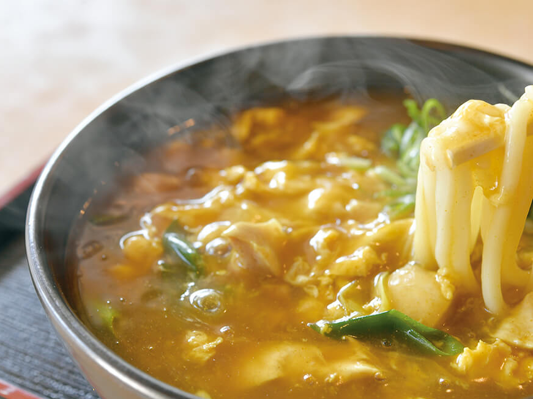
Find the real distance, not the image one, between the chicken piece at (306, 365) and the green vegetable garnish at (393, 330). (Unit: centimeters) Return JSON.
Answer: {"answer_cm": 2.6}
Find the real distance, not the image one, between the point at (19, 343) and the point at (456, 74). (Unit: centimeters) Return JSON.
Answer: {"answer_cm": 18.2}
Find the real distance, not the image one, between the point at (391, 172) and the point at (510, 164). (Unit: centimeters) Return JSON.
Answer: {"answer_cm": 8.4}
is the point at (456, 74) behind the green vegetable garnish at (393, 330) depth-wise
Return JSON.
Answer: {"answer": true}
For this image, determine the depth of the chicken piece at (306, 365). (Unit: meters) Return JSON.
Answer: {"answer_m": 0.248}
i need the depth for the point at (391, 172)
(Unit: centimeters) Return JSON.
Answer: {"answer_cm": 32.1}
